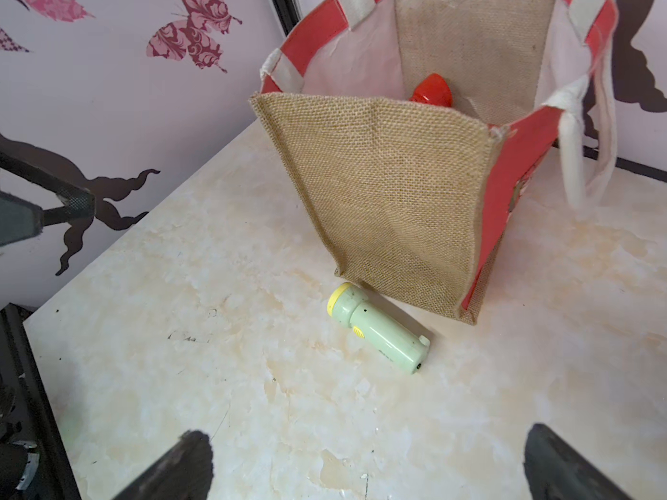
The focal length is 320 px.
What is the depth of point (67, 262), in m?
0.604
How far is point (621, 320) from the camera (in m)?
0.333
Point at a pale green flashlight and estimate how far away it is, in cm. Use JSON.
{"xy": [352, 310], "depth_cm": 36.3}
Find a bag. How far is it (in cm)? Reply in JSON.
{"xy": [409, 176], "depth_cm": 24.0}
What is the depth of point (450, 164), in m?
0.218
